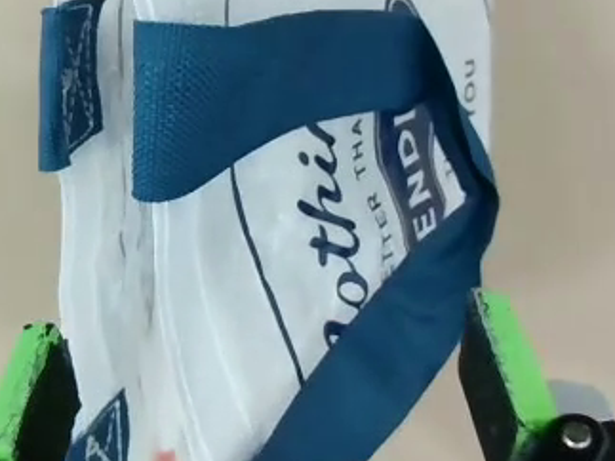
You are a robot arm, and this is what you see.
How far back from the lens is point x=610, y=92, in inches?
Depth: 15.1 in.

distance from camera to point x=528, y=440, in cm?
I'd say 10.4 cm.

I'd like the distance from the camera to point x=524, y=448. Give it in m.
Point x=524, y=448 sits about 0.103 m away.

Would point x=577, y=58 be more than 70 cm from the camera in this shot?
No.

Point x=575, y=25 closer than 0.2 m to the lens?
No.

